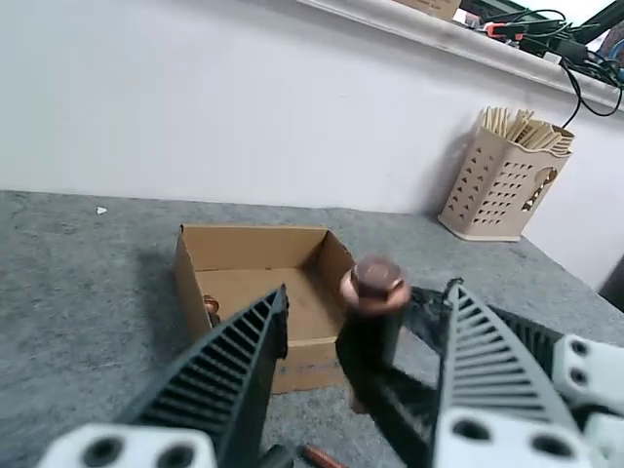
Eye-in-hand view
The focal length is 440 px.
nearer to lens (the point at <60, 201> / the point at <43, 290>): the point at <43, 290>
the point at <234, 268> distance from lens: 43.2 centimetres
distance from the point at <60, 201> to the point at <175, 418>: 43.0 centimetres
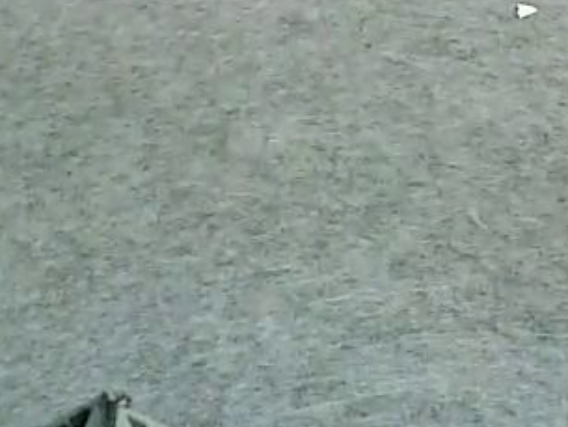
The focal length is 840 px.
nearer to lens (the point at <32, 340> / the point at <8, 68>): the point at <32, 340>
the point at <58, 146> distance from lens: 33.7 centimetres
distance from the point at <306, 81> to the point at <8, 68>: 13.7 centimetres
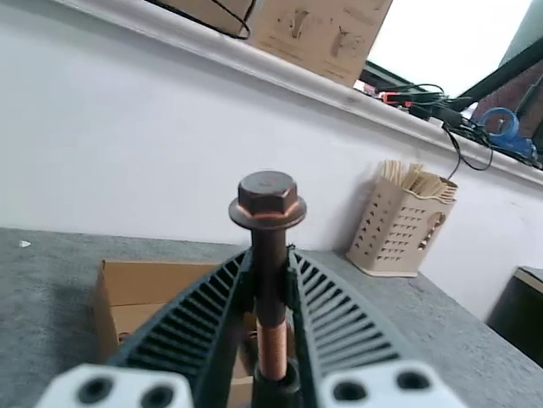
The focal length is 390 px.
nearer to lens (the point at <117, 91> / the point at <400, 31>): the point at <117, 91>
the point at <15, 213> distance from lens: 42.6 centimetres
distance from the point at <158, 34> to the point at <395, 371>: 41.1 centimetres
